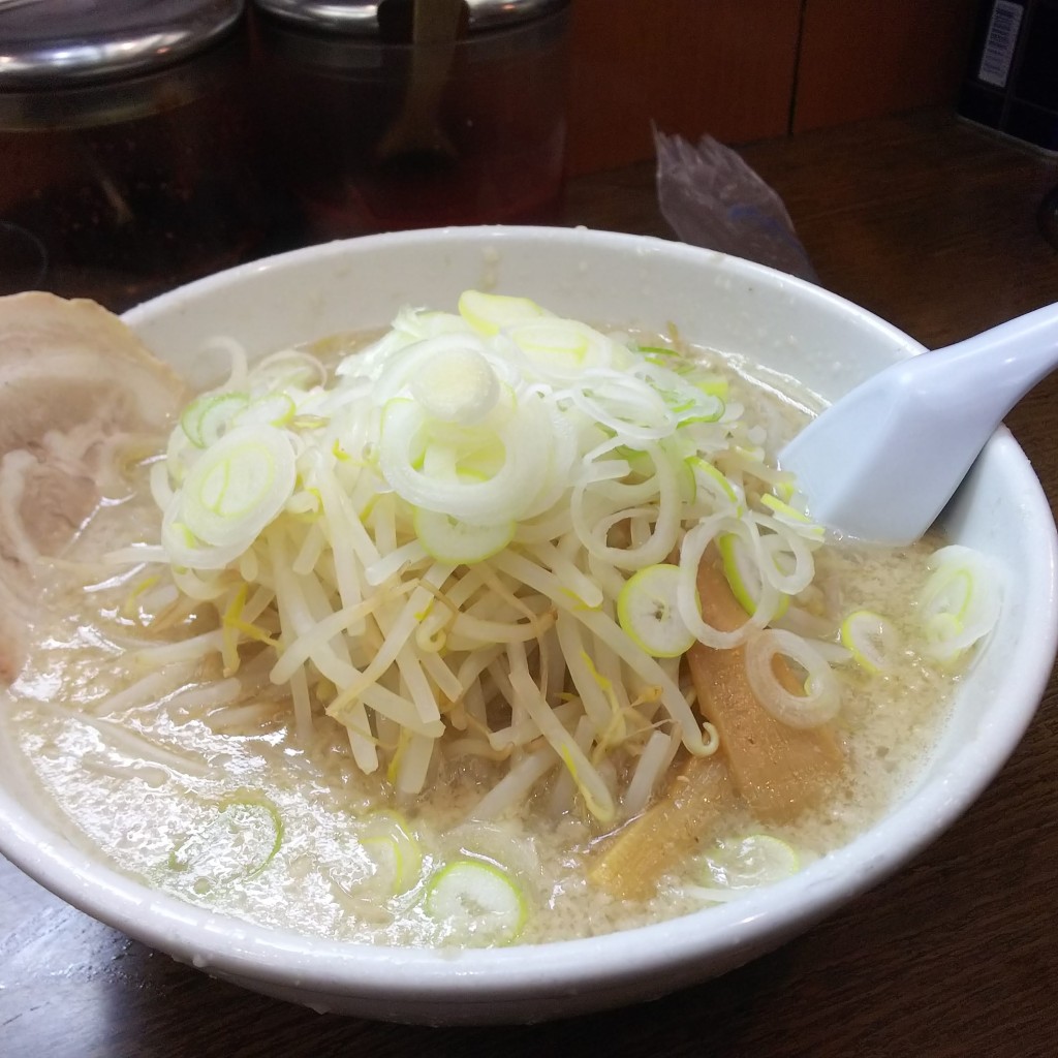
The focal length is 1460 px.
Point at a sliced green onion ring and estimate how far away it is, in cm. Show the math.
Position in the image: (476, 902)
Endpoints: (430, 880), (524, 926)
Size in pixels = √((524 - 430)² + (926 - 880)²) = 105 px
Real size ≈ 1.6 cm
Depth = focal length × real size / size in pixels = 1460 × 1.6 / 105 = 22.2 cm
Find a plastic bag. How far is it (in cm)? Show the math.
Position in the image: (725, 206)
Endpoints: (654, 142), (817, 279)
Size in pixels = √((817 - 654)² + (279 - 142)²) = 213 px
Real size ≈ 6.0 cm
Depth = focal length × real size / size in pixels = 1460 × 6.0 / 213 = 41.1 cm
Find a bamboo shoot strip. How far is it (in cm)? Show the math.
Position in the image: (752, 730)
Endpoints: (699, 569), (801, 810)
Size in pixels = √((801 - 699)² + (810 - 569)²) = 262 px
Real size ≈ 4.2 cm
Depth = focal length × real size / size in pixels = 1460 × 4.2 / 262 = 23.4 cm
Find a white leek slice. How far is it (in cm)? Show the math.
Position in the image: (238, 486)
Endpoints: (194, 535), (283, 433)
Size in pixels = √((283 - 194)² + (535 - 433)²) = 135 px
Real size ≈ 2.4 cm
Depth = focal length × real size / size in pixels = 1460 × 2.4 / 135 = 26.0 cm
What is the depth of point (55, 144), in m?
0.335
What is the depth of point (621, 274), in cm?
32.9
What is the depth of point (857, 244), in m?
0.421
